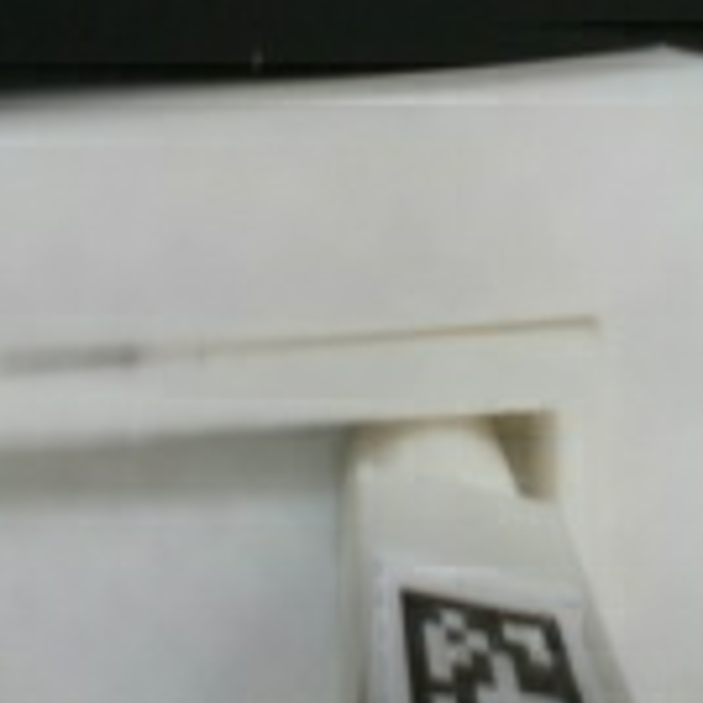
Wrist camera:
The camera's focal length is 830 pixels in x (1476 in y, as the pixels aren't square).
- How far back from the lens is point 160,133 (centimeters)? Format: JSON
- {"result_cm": 12.3}
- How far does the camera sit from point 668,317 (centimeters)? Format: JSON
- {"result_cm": 12.6}
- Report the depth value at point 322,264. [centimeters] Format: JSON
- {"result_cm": 12.5}
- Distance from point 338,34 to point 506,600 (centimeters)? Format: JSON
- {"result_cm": 6.9}
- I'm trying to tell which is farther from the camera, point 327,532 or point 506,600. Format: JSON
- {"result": "point 327,532"}
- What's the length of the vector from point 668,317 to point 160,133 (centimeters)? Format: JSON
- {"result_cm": 7.8}
